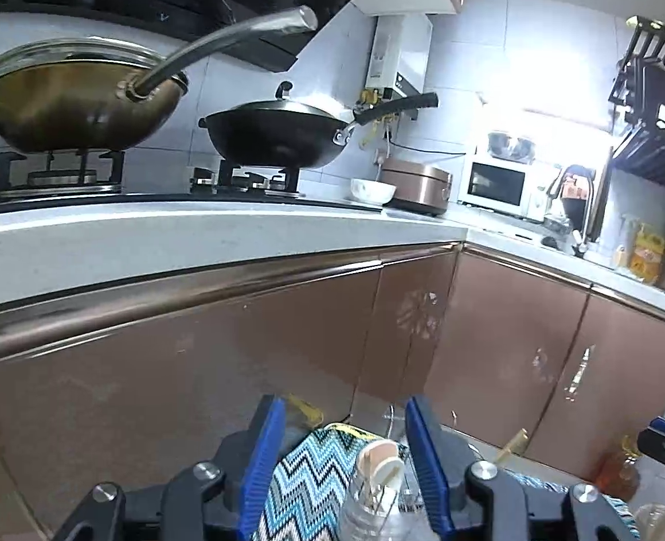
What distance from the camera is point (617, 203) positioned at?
3.843 ft

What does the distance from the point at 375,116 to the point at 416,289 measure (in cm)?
39.2

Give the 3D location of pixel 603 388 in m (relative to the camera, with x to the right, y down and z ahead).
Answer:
(0.871, 0.351, 0.831)

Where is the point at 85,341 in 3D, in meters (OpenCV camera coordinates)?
(-0.172, 0.043, 0.196)

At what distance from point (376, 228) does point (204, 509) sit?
47.6 cm

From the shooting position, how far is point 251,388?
0.371 metres

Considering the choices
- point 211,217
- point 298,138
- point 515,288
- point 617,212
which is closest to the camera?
point 211,217

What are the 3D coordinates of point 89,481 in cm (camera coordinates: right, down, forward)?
(-21.0, 16.9, 20.4)

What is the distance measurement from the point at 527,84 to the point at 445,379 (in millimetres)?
1423

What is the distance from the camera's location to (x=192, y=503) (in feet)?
0.202

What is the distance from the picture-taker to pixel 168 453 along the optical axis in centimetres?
28.1

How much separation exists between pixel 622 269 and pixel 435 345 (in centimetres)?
92.9

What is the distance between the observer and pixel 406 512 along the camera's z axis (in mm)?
280

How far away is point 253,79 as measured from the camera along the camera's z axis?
2.985 feet

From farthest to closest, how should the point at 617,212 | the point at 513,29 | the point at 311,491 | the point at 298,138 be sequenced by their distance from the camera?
the point at 513,29 > the point at 617,212 > the point at 298,138 > the point at 311,491

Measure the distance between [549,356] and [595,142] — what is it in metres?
1.060

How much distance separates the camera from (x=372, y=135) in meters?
1.525

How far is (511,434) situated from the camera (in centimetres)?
102.4

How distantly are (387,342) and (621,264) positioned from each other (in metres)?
1.217

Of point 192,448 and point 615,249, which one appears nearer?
point 192,448

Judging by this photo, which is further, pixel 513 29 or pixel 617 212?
pixel 513 29

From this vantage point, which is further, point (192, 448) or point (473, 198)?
point (473, 198)

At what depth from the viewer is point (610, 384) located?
0.819 meters
